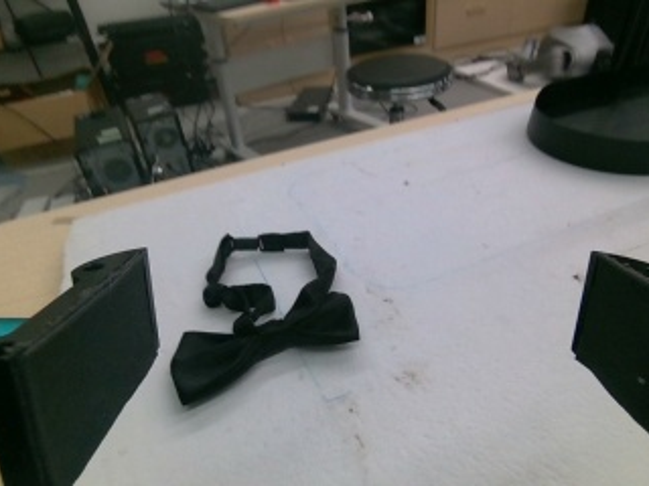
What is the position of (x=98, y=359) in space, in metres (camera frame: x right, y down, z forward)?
(-0.037, 0.019, 0.071)

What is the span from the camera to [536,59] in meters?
2.281

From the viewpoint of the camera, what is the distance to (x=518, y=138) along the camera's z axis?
0.429 m

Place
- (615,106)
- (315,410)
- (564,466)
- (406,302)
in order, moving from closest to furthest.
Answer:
(564,466) → (315,410) → (406,302) → (615,106)

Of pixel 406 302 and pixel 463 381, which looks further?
pixel 406 302

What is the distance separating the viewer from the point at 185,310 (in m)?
0.276

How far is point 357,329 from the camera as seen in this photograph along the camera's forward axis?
234mm

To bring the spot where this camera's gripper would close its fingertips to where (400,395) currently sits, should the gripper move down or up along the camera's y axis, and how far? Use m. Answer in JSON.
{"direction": "down", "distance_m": 0.067}

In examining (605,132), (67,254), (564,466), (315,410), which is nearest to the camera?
(564,466)

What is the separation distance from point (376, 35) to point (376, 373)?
2821mm

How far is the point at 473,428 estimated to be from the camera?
0.197 meters

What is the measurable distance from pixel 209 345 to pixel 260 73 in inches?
70.17

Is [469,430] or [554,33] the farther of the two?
[554,33]

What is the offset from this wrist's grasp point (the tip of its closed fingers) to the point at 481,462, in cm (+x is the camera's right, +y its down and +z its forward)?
(5.7, 8.5, 7.0)

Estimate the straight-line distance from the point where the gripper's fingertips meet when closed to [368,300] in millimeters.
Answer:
157

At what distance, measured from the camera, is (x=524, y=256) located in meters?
0.288

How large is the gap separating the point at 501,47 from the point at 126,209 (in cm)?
324.0

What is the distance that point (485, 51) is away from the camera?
297.4 cm

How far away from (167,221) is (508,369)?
276 mm

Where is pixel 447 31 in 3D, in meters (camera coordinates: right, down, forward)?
(0.782, -1.352, 2.802)

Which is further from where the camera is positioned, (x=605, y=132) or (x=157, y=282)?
(x=605, y=132)

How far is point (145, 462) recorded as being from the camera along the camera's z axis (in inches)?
7.76

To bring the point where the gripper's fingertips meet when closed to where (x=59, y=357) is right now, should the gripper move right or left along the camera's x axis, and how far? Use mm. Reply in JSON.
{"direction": "left", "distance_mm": 46}

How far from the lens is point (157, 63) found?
2436 mm

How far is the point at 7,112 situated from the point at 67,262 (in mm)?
2233

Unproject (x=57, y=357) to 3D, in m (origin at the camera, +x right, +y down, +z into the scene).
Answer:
(-0.037, 0.016, 0.061)

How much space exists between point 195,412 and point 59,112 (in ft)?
7.740
